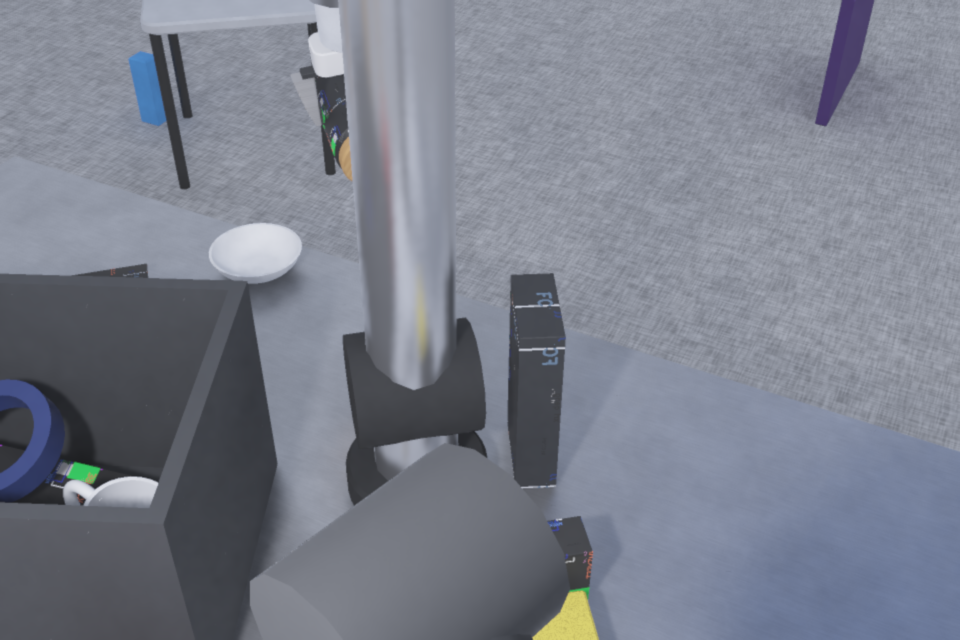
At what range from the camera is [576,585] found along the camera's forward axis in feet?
3.005

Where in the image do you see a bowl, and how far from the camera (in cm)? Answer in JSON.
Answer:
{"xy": [255, 252], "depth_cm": 131.8}

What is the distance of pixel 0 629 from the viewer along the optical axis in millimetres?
803

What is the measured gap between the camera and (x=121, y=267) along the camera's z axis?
125.5 centimetres

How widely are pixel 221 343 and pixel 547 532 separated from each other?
53.5 centimetres

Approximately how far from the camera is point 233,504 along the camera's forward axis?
2.943ft

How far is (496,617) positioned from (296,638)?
66 mm

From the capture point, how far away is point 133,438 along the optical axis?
3.372ft

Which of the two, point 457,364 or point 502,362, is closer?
point 457,364

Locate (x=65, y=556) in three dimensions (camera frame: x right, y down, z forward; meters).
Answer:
(-0.279, 0.159, 0.745)

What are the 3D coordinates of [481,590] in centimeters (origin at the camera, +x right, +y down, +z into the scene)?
(0.0, 8.7, 35.7)

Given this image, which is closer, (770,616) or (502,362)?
(770,616)

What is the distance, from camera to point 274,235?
1.321 meters

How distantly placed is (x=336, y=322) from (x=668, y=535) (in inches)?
17.46

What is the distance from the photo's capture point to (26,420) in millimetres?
1019

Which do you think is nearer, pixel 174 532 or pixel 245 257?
pixel 174 532

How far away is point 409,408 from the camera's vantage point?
0.913m

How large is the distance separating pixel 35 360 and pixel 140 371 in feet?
0.301
